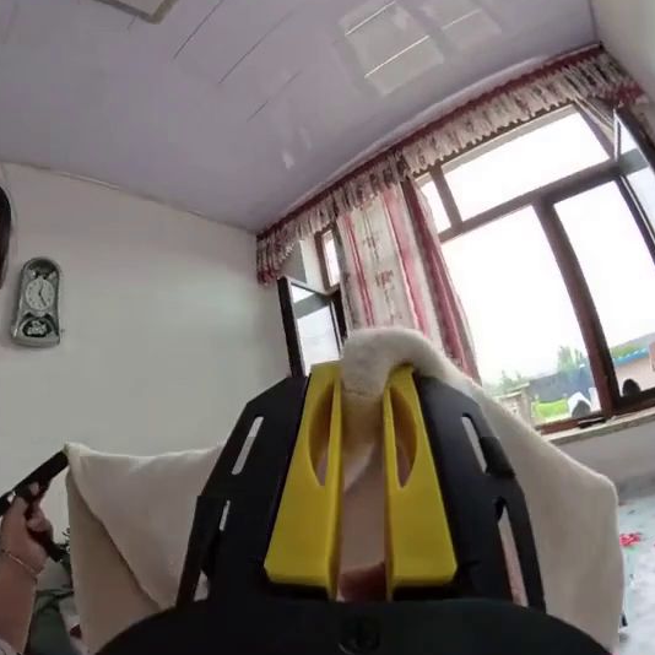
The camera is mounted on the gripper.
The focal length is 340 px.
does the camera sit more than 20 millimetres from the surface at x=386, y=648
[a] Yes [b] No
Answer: a
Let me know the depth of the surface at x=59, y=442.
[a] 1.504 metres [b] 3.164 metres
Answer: a
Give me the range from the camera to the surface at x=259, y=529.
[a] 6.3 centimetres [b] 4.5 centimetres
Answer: a
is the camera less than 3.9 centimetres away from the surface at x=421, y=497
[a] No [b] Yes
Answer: a
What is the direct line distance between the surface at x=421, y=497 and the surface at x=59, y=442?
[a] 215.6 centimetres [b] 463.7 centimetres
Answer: a
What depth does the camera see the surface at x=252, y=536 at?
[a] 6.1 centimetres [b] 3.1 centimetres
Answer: a
